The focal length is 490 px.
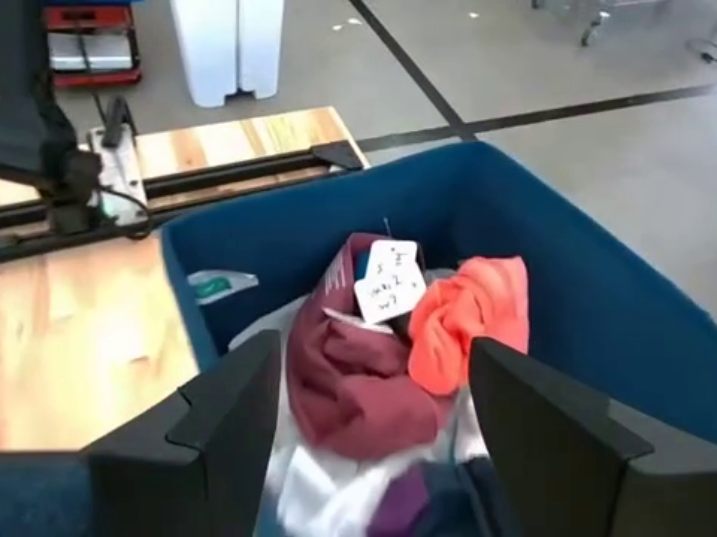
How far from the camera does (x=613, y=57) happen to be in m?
2.502

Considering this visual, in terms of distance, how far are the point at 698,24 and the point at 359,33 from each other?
79.87 inches

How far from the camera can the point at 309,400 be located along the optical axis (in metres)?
0.300

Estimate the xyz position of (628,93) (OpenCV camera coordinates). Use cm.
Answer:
(125.7, -82.2, 232.4)

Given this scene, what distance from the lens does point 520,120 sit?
2073mm

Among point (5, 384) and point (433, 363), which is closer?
point (433, 363)

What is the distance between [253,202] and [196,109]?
1.666m

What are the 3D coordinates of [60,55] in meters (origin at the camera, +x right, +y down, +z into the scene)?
(-1.060, -0.756, 1.651)

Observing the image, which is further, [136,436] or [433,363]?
[433,363]

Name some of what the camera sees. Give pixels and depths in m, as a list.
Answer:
- white tag [392,279]: 0.344 m

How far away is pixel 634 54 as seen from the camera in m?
2.553

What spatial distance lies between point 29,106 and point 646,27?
3.218 metres

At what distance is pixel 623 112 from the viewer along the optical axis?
221.7cm

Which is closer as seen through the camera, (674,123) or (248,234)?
(248,234)

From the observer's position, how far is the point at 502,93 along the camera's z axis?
2.168 m

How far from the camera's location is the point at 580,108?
7.188 ft

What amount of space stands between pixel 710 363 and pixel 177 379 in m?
0.445

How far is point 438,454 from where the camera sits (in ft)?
0.962
